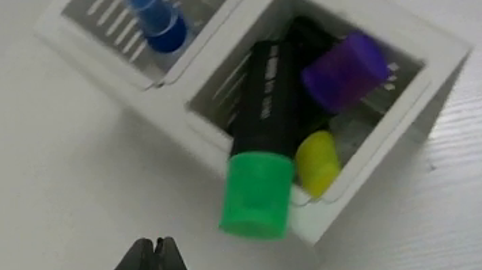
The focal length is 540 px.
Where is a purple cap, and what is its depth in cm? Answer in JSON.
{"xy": [345, 69], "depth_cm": 23.1}
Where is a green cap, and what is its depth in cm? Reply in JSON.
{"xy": [261, 191], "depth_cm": 20.8}
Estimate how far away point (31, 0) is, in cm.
45.8
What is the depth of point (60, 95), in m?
0.428
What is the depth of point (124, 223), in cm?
38.9
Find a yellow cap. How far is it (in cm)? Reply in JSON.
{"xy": [318, 160], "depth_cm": 23.1}
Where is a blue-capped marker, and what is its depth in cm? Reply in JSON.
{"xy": [156, 19], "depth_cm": 25.4}
